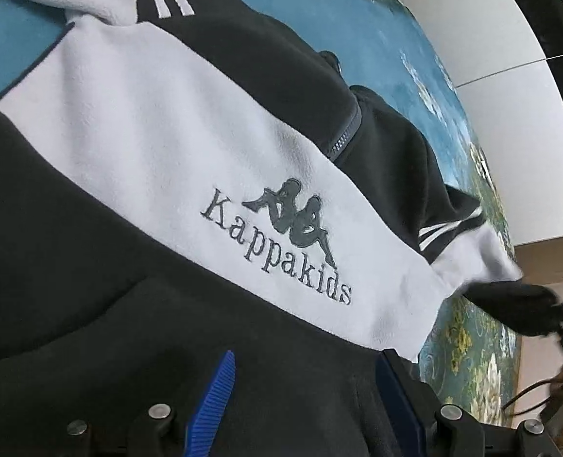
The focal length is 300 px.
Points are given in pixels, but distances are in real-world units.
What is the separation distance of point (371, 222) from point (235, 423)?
200mm

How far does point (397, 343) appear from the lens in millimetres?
246

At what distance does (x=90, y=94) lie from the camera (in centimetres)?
13.3

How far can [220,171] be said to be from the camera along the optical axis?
181mm

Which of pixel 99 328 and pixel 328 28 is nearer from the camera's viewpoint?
pixel 99 328

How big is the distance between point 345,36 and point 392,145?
0.888 feet

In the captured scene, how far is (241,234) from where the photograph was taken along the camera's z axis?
7.03 inches

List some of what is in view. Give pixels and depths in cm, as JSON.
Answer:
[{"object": "sweatshirt", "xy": [161, 137], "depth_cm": 16.0}]

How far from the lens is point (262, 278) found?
17.9cm

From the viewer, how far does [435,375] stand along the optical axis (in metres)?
0.31

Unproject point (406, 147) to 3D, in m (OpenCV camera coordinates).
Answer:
(0.129, -0.089, 0.289)

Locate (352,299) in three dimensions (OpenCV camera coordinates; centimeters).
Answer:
(5.6, 5.6, 22.6)

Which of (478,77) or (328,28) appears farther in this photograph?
(478,77)

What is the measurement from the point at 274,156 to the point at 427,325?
22.8cm

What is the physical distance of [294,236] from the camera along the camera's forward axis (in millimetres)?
205

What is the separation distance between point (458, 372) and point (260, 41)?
49.6 centimetres

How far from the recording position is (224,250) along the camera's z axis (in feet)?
0.55

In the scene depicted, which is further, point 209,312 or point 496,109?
point 496,109
